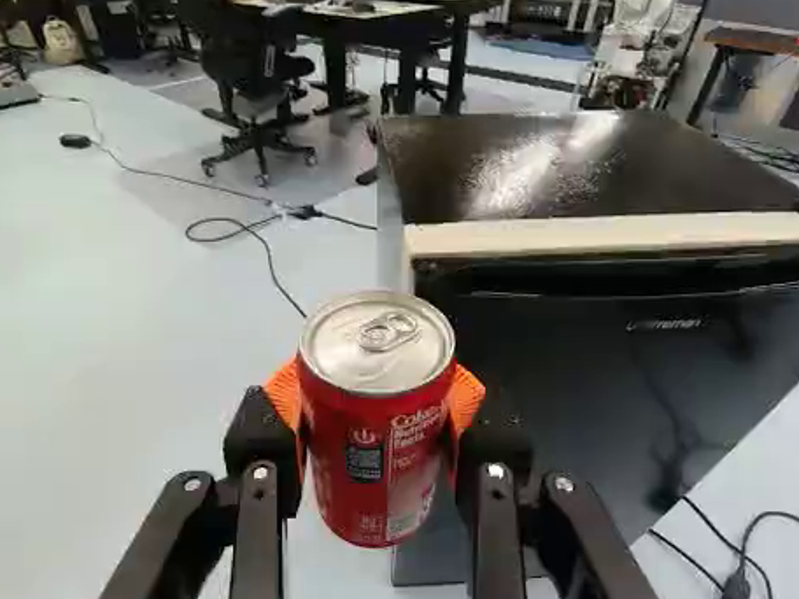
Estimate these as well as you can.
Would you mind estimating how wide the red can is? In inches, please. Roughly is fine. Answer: 2
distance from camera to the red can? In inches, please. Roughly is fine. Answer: 6
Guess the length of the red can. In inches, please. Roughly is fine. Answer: 4
